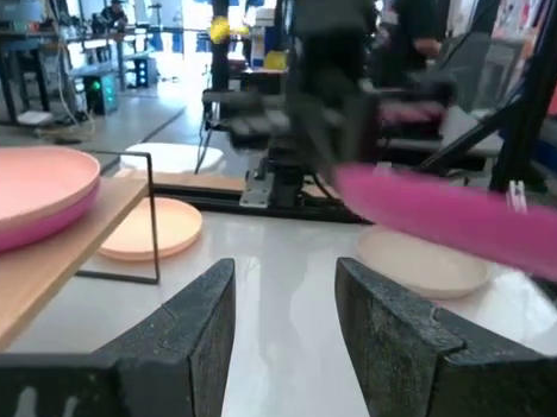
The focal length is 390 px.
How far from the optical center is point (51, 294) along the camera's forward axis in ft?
0.86

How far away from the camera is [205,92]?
1.01 m

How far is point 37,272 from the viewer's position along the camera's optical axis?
0.27 meters

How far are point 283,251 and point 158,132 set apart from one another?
139.07 inches

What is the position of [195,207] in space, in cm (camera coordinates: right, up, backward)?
(-15.2, 0.2, -69.7)

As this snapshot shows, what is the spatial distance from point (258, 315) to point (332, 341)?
91 millimetres

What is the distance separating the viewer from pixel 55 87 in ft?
12.91

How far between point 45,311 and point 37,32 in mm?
4085

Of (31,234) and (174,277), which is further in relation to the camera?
(174,277)

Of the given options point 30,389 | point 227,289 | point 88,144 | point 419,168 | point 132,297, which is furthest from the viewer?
point 88,144

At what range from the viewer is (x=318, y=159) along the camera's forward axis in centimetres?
28.9

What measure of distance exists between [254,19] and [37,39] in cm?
339.6

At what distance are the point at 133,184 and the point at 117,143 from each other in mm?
3328

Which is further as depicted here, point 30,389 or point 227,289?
point 227,289

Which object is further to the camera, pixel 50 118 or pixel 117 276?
pixel 50 118

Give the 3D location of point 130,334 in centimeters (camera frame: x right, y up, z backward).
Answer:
(-2.5, -2.2, -6.4)

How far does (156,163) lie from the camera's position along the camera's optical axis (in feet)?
4.94

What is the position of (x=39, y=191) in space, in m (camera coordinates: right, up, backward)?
(-0.239, 0.017, -0.369)

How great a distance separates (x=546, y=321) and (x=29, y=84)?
465.0 centimetres

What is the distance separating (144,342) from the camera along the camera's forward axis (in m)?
0.06

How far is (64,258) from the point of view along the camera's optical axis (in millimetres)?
288

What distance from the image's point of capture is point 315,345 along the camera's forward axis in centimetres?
42.6

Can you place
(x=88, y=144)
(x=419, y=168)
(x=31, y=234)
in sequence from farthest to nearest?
(x=88, y=144) → (x=419, y=168) → (x=31, y=234)
